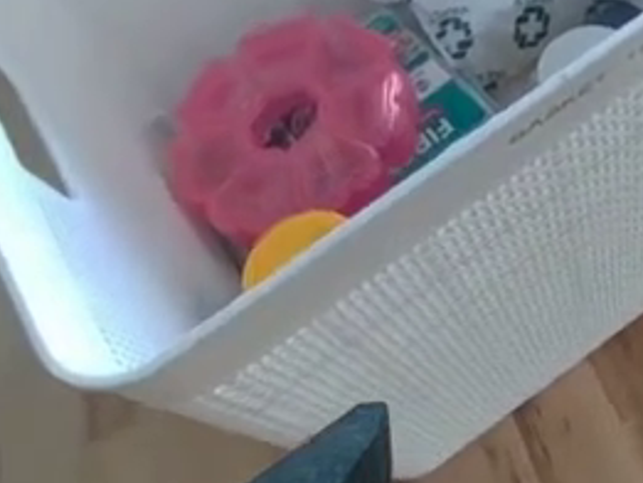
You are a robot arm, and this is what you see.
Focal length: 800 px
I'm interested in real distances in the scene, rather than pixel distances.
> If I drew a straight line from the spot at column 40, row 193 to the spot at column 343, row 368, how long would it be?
I get 115mm.
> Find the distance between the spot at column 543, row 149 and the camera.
Roughly 196mm.
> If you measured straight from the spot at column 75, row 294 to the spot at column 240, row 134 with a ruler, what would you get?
I'd say 179mm.
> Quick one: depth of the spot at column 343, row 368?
Maybe 227mm.
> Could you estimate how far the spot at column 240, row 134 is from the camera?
About 406mm from the camera.
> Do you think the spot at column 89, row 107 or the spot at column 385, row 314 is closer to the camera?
the spot at column 385, row 314
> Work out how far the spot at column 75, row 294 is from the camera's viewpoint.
Close to 242mm.
